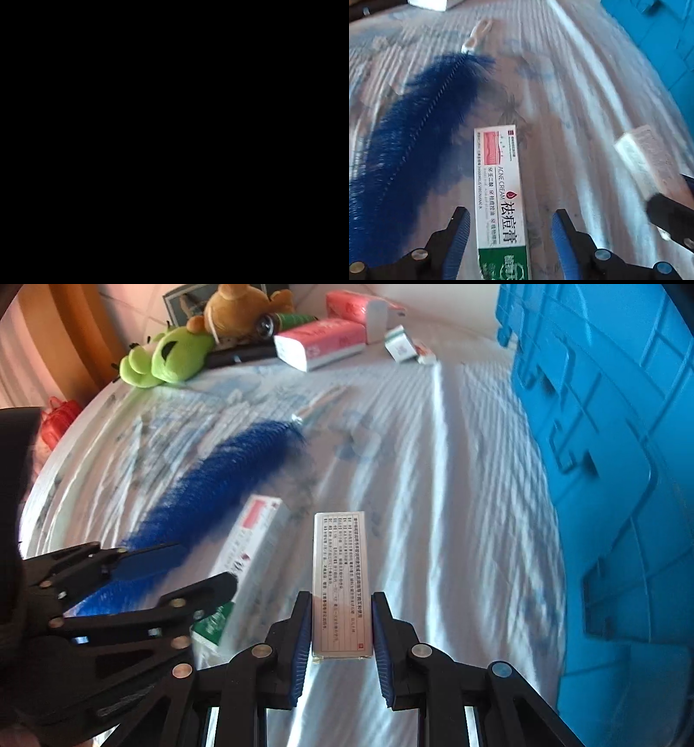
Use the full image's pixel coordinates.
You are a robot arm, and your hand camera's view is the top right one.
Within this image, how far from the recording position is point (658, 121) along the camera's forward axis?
0.233 m

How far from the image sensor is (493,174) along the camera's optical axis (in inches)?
5.70

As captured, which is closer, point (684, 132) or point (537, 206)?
point (537, 206)

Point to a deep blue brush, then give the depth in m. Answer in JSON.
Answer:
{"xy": [410, 145], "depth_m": 0.161}

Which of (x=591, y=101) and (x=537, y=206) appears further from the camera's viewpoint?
(x=591, y=101)

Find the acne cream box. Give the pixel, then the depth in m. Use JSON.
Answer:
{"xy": [501, 212], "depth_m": 0.133}

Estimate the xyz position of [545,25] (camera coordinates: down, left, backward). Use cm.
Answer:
(-16.8, -3.7, -28.7)

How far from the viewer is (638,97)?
245mm

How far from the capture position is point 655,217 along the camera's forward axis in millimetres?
94

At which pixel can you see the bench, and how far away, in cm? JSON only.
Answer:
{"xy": [580, 96], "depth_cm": 22.4}

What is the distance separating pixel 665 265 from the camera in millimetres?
63

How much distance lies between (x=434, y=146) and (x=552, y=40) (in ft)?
0.667

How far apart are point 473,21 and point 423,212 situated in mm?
250

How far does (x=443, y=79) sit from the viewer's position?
0.615 ft

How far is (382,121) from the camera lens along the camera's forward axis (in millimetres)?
169

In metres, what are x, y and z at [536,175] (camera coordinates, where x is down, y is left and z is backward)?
(0.028, -0.012, -0.171)

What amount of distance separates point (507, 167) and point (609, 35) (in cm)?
30.1

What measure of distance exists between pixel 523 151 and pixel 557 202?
5.0cm

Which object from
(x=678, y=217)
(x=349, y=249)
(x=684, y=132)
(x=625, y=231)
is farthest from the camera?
(x=684, y=132)

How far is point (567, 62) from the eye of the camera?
0.816ft
